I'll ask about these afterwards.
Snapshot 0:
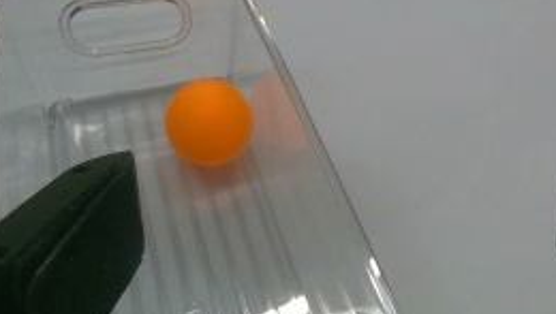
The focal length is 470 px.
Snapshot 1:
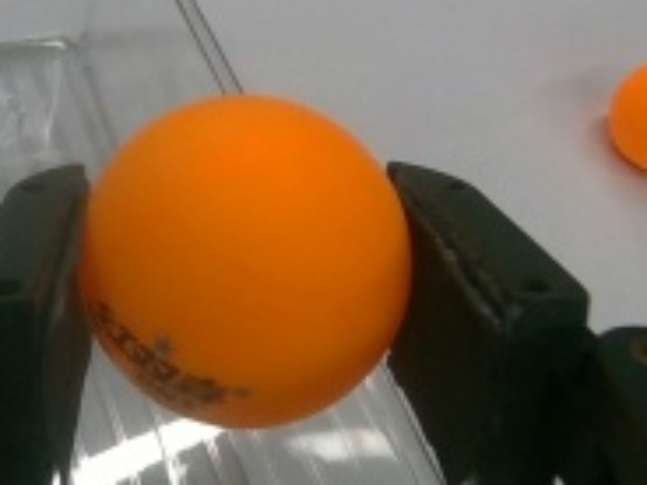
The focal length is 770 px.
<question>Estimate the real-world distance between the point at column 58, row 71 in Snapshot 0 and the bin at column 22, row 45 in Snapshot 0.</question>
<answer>2.3 cm</answer>
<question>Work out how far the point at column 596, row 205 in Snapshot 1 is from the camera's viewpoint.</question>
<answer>27.3 cm</answer>
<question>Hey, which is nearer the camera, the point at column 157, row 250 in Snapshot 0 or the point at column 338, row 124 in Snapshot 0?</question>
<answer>the point at column 157, row 250 in Snapshot 0</answer>
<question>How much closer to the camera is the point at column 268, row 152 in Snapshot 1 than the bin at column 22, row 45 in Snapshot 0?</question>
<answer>13.6 cm</answer>
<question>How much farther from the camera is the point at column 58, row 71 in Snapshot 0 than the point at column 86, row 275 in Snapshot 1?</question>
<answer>15.0 cm</answer>
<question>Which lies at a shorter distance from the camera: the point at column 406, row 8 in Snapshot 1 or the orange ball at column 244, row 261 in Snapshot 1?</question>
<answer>the orange ball at column 244, row 261 in Snapshot 1</answer>
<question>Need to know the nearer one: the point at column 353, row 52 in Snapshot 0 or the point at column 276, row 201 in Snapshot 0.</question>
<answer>the point at column 276, row 201 in Snapshot 0</answer>
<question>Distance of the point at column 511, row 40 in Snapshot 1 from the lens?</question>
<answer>30.5 cm</answer>
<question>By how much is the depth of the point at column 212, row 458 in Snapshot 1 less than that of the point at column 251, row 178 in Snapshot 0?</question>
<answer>4.3 cm</answer>
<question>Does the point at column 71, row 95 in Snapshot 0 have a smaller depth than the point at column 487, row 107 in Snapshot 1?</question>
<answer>yes</answer>
